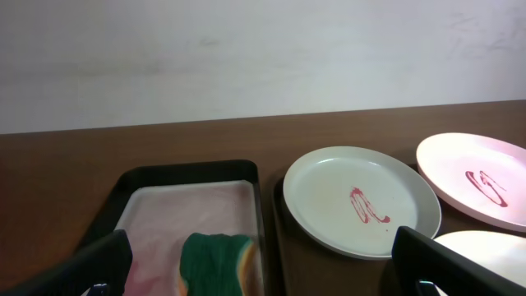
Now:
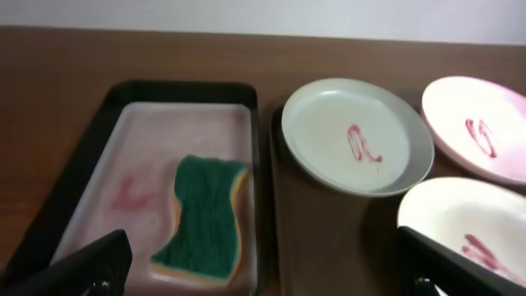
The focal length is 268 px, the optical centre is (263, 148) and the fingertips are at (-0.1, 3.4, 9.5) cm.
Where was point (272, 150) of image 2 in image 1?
[277, 221]
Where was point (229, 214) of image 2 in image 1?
[237, 291]
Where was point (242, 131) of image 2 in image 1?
[246, 205]
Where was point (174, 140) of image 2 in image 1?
[180, 220]
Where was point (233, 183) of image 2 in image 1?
[239, 258]
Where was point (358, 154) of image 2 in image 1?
[364, 217]
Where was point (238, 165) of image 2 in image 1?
[244, 239]
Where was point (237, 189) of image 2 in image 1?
[244, 264]
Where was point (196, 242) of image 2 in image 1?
out of view
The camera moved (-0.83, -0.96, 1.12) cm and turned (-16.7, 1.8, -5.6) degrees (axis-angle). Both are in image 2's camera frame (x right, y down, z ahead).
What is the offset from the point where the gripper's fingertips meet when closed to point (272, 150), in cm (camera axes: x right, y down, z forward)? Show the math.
Same point in image 1: (277, 221)
Lens distortion: small
Without the rotation = (277, 221) rotated by (16.7, -1.8, 5.6) degrees = (265, 142)
Shift in y = 142 - 150 = -8 px, too small to triangulate
Depth by eye ≈ 32.6 cm
Right of the camera = (x - centre x) · depth / focal length = (272 - 263) · 32.6 / 268 = 1.1 cm
Down from the camera = (y - centre y) · depth / focal length = (150 - 148) · 32.6 / 268 = 0.2 cm
From the fingertips = (right, down, depth) - fingertips = (1.1, 0.2, 32.6) - (-0.1, 3.4, 9.5) = (1.2, -3.2, 23.1) cm
If I closed now, would that point be between the fingertips? no
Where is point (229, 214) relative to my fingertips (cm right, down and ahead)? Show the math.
Same point in image 1: (237, 291)
Lens distortion: small, but the parallax is too slight for a reliable depth
Depth by eye ≈ 23.6 cm
Right of the camera = (x - centre x) · depth / focal length = (229 - 263) · 23.6 / 268 = -3.0 cm
Down from the camera = (y - centre y) · depth / focal length = (214 - 148) · 23.6 / 268 = 5.8 cm
From the fingertips = (right, down, depth) - fingertips = (-3.0, 5.8, 23.6) - (-0.1, 3.4, 9.5) = (-2.9, 2.4, 14.1) cm
If I closed now, would that point be between the fingertips? no
